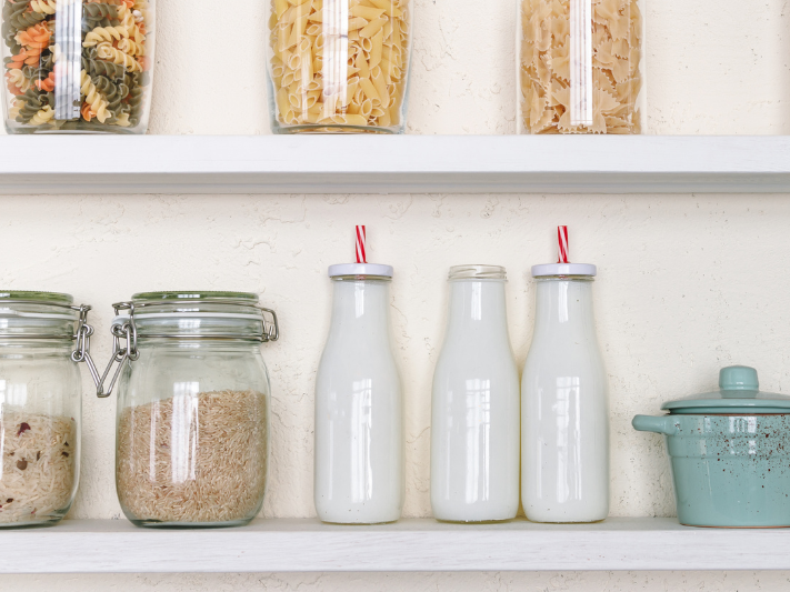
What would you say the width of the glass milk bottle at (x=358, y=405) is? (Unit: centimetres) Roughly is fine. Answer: 7 centimetres
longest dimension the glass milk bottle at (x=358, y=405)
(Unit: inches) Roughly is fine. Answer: 8 inches
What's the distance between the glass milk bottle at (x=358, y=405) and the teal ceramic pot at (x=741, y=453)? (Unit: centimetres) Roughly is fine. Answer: 29 centimetres
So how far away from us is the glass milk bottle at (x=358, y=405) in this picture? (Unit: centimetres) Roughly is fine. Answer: 119 centimetres
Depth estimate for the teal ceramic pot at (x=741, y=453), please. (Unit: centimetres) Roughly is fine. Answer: 116 centimetres
